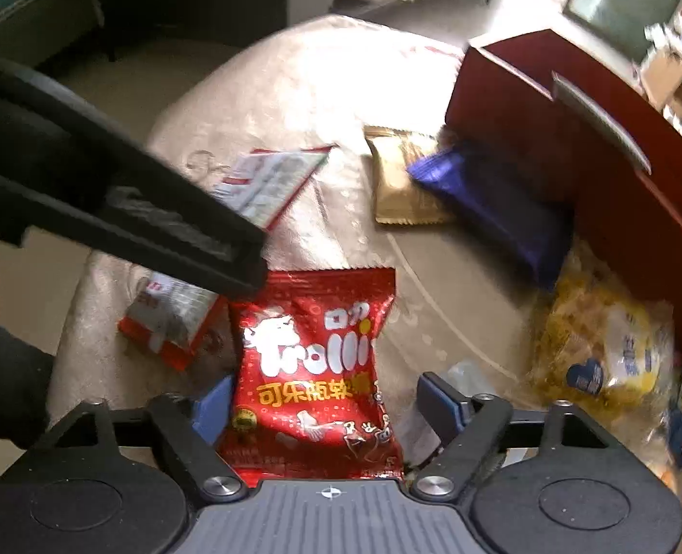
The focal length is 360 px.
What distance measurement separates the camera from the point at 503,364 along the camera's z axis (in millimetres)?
164

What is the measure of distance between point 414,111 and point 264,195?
0.483ft

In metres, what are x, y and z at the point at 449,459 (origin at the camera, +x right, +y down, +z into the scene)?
(0.022, 0.036, 0.064)

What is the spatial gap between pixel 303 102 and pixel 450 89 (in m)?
0.124

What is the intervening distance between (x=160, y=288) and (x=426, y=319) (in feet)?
0.399

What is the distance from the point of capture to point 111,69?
647 millimetres

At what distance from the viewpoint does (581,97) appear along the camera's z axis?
0.462 ft

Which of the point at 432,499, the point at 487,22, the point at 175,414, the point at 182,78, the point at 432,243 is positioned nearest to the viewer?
the point at 432,499

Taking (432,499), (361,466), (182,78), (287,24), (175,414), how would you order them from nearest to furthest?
1. (432,499)
2. (175,414)
3. (361,466)
4. (287,24)
5. (182,78)

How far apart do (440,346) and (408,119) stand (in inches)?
6.28

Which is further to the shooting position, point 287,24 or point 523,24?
point 523,24

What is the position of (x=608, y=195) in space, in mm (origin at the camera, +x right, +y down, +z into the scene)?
(161, -52, 170)

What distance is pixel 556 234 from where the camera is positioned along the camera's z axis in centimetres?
19.0

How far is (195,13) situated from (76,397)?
0.655 meters

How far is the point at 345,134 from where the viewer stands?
22.1 centimetres

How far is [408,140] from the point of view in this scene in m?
0.217

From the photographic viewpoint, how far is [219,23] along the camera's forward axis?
1.606 ft

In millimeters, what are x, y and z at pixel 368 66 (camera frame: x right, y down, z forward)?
(24, -174, 262)

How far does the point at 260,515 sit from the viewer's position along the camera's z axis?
47 mm

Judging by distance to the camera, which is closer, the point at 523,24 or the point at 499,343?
the point at 499,343

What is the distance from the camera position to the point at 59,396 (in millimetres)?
129

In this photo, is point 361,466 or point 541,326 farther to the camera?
point 541,326

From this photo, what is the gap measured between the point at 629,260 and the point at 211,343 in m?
0.252
